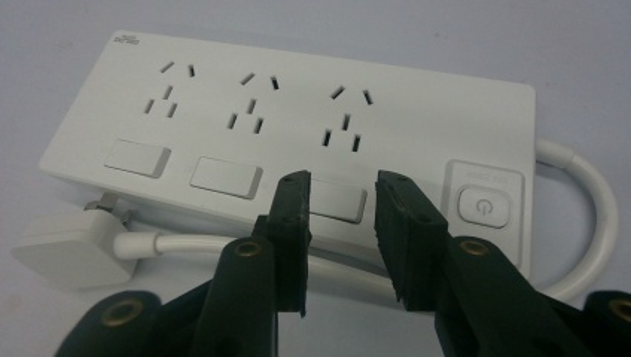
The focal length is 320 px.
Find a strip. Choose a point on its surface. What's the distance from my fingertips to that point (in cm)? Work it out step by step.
Where the fingertips would meet: at (340, 197), depth ≈ 11.2 cm
Strip: at (298, 125), depth ≈ 14.2 cm
Forward = object depth − fingertip depth = 14.2 − 11.2 = 3.0 cm
Right of the fingertips ≈ -1.6 cm
Down from the fingertips ≈ -2.9 cm
Total distance = √(forward² + right² + down²) = √(3.0² + (-1.6)² + (-2.9)²) = 4.5 cm
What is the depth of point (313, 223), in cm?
12.6
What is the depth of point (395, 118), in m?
0.138
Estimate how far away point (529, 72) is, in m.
0.166
